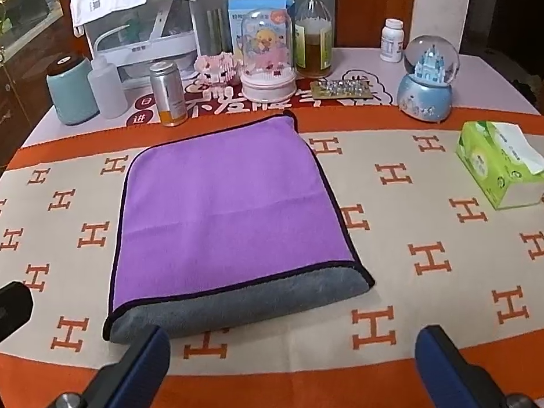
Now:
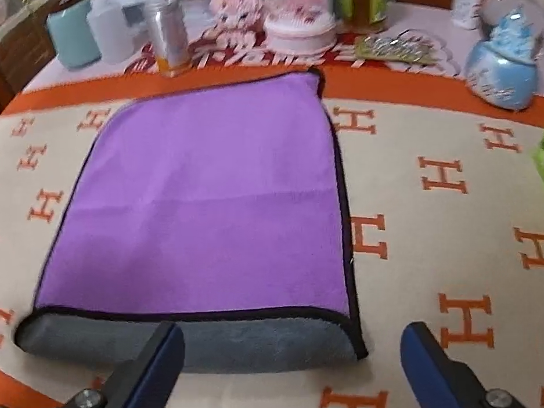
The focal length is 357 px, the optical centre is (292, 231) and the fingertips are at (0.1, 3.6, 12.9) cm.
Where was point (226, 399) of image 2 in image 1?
[290, 332]
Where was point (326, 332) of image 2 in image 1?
[346, 274]
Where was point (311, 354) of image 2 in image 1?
[339, 289]
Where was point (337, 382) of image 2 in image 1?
[359, 305]
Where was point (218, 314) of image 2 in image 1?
[273, 276]
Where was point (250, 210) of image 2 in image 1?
[270, 214]
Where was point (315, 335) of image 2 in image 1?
[340, 277]
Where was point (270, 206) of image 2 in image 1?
[284, 209]
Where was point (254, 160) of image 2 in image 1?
[263, 181]
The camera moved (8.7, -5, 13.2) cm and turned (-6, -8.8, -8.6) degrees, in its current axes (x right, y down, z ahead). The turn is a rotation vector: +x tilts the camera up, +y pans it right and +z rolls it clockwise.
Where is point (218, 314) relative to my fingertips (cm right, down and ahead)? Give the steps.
In image 1: (273, 276)
Lens distortion: small
With the camera's turn undone = (273, 276) rotated by (6, 8.8, 8.6) degrees = (324, 239)
Parallax in x = 324 - 218 = 106 px
Pixels from centre = 324 - 292 = 32 px
Depth = (focal length × move right - pixels from centre × move ahead) / parallax = (357 × 8.7 - 32 × 13.2) / 106 = (3105.9 - 422.4) / 106 = 2683.5 / 106 = 25.3 cm
Right of the camera ≈ -5.5 cm
Down from the camera ≈ 6.2 cm
From the fingertips = (right, down, depth) - fingertips = (-5.5, 6.2, 25.3) - (0.1, 3.6, 12.9) = (-5.6, 2.6, 12.4) cm
Would closing now pinch that exact spot? no
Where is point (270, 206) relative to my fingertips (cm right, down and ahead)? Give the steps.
In image 1: (284, 209)
Lens distortion: small
With the camera's turn undone = (284, 209) rotated by (6, 8.8, 8.6) degrees = (346, 174)
Parallax in x = 346 - 270 = 76 px
Pixels from centre = 346 - 292 = 54 px
Depth = (focal length × move right - pixels from centre × move ahead) / parallax = (357 × 8.7 - 54 × 13.2) / 76 = (3105.9 - 712.8) / 76 = 2393.1 / 76 = 31.5 cm
Right of the camera = (x - centre x) × depth / focal length = (270 - 292) × 31.5 / 357 = -1.9 cm
Down from the camera = (y - centre y) × depth / focal length = (206 - 231) × 31.5 / 357 = -2.2 cm
From the fingertips = (right, down, depth) - fingertips = (-1.9, -2.2, 31.5) - (0.1, 3.6, 12.9) = (-2.0, -5.8, 18.6) cm
Would closing now pinch that exact spot? no
